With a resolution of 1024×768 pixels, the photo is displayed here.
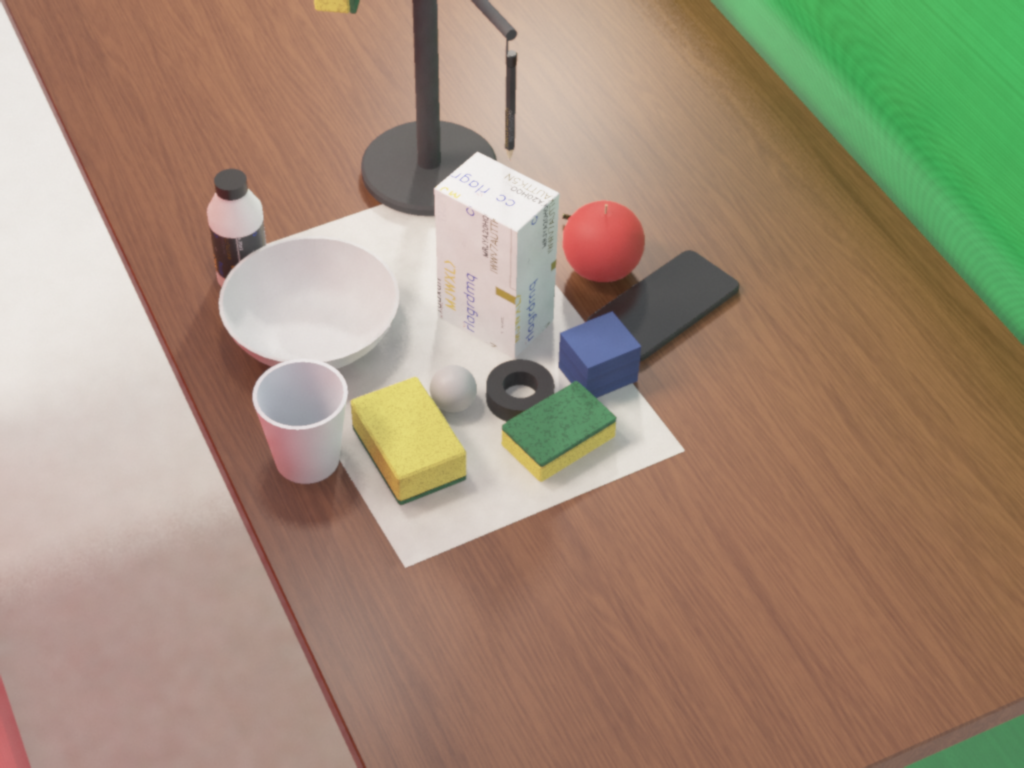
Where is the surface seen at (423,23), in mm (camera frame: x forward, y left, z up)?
(1668, 83, 339)

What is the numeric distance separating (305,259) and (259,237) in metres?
0.051

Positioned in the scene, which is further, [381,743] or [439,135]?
[439,135]

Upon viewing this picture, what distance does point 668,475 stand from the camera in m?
1.558

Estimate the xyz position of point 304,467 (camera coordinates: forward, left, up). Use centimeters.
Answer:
(152.3, 17.8, -7.2)

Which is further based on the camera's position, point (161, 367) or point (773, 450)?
point (161, 367)

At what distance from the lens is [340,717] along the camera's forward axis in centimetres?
139.1

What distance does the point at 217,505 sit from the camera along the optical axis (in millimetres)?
2702

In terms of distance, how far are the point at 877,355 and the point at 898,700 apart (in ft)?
1.234

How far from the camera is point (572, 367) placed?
5.281ft

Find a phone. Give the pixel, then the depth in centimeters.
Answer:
[671, 300], 169.0 centimeters

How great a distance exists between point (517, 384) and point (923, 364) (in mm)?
380

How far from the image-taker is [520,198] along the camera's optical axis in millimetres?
1555

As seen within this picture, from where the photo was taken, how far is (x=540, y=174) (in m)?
1.822

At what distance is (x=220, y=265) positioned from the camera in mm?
1681

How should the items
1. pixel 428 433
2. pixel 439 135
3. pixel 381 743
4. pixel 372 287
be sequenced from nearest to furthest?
pixel 381 743
pixel 428 433
pixel 372 287
pixel 439 135

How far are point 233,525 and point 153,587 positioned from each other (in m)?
0.156

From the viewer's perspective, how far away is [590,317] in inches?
65.89

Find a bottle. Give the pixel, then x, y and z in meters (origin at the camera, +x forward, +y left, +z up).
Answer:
(234,222), at (1.635, 0.256, 0.149)
